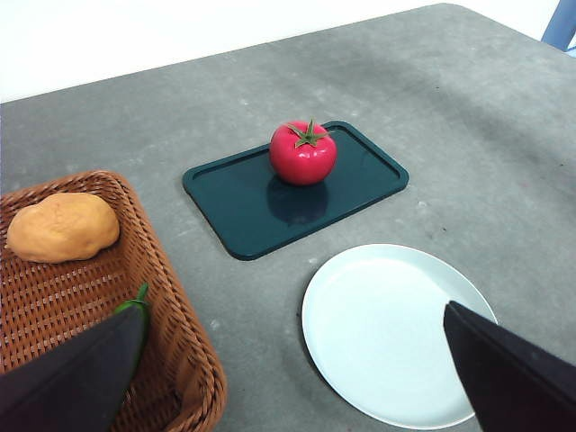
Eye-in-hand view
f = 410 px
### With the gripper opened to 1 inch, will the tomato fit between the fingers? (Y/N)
N

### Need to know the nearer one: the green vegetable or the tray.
the green vegetable

